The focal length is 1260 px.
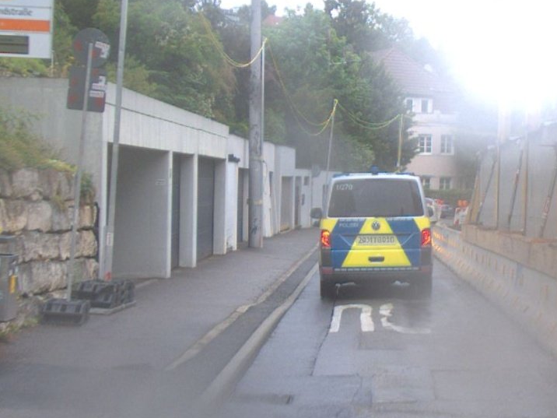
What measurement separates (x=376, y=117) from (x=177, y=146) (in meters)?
50.7

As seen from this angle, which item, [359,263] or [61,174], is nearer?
[61,174]

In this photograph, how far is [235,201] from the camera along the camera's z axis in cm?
3386

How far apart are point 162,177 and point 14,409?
48.4 feet

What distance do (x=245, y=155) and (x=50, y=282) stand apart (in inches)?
912

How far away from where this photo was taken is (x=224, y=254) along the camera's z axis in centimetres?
3039

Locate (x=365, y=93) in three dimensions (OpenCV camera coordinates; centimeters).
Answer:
(499, -635, 7228)

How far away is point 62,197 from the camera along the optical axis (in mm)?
15595

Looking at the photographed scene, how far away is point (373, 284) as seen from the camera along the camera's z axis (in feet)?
70.7

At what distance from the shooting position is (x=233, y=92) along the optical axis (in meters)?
58.5

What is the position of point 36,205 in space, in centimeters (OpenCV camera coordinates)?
(-270, -4, 1442)

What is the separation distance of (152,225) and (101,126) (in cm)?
582

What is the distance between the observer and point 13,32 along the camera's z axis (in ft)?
32.5

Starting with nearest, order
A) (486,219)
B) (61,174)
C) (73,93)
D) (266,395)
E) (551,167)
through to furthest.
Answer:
(266,395)
(73,93)
(61,174)
(551,167)
(486,219)

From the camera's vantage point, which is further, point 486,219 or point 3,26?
point 486,219

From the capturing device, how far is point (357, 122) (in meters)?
71.7

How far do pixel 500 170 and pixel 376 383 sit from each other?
556 inches

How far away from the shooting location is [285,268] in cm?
2608

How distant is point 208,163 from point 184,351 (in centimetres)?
1891

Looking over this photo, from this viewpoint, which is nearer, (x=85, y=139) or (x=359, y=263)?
(x=85, y=139)

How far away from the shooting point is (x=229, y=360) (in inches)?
430

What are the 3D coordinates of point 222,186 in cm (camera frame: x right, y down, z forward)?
(-139, -54, 3207)

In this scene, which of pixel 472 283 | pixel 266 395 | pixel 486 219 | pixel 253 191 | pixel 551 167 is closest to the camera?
pixel 266 395
